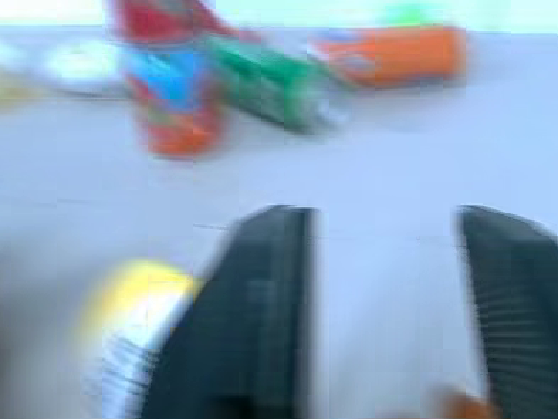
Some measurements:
<question>Between pixel (x=303, y=216) and pixel (x=435, y=50), what's closest to the camera?</question>
<answer>pixel (x=303, y=216)</answer>
<question>Tell me the distance from the viewpoint to pixel (x=263, y=80). (in metres)</question>
<answer>0.429 metres</answer>
<question>depth of pixel (x=504, y=218)
(in metres)</question>
<answer>0.088 metres</answer>
<question>Check: pixel (x=155, y=152) nearer than 0.3 metres to camera? Return a boolean.</question>
<answer>false</answer>
<question>For this image, determine the depth of pixel (x=267, y=128). (in metres)</question>
<answer>0.423 metres</answer>
<question>i need the depth for pixel (x=222, y=263)
(in metres)</question>
<answer>0.076 metres</answer>
